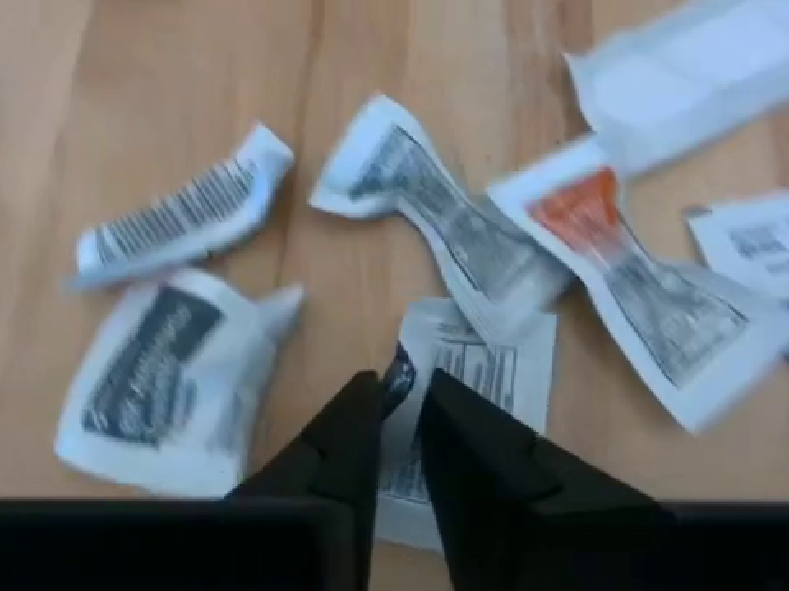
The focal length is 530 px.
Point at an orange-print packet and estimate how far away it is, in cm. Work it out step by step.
Pixel: (701, 334)
Opposite edges: (557, 160), (750, 387)
Apparent size = √((750 − 557)² + (387 − 160)²) = 298 px
True size ≈ 5.8 cm
Distance = focal length × true size ÷ apparent size = 530 × 5.8 ÷ 298 = 10.3 cm
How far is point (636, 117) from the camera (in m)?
0.117
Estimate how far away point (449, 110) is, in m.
0.124
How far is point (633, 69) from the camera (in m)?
0.120
